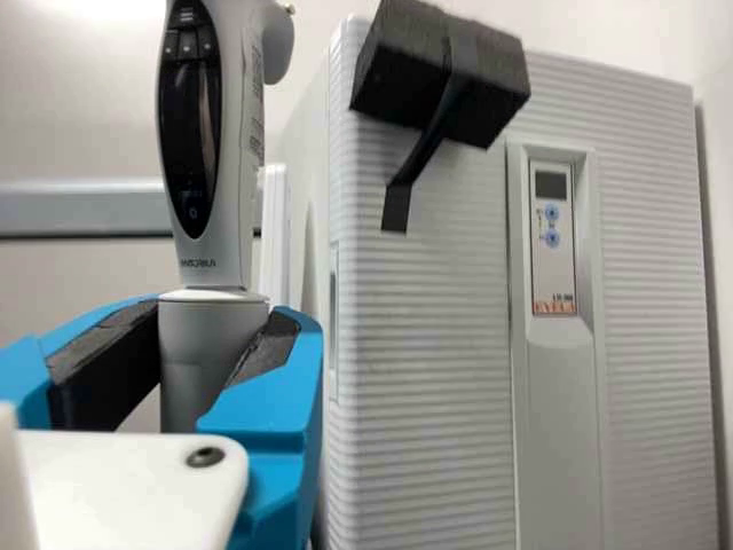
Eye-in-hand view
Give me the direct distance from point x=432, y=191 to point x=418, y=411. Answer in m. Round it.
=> Roughly 0.15m in a straight line.
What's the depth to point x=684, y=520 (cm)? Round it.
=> Maybe 38cm.
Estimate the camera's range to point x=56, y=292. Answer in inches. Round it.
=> I'd estimate 28in.
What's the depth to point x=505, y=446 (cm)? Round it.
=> Around 34cm.
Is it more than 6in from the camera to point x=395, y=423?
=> yes
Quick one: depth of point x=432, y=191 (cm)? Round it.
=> Its depth is about 35cm.
